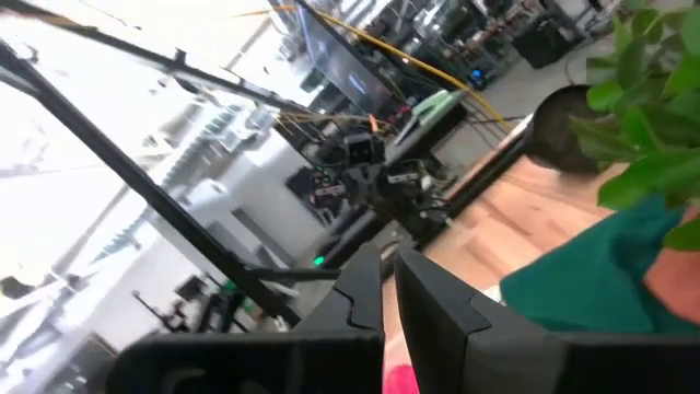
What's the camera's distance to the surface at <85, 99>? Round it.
The surface at <85, 99> sits 3.2 m from the camera.

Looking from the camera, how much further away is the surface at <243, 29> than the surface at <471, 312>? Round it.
Depth-wise, the surface at <243, 29> exceeds the surface at <471, 312> by 3.8 m.

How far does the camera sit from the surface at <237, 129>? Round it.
The depth of the surface at <237, 129> is 4.8 m.

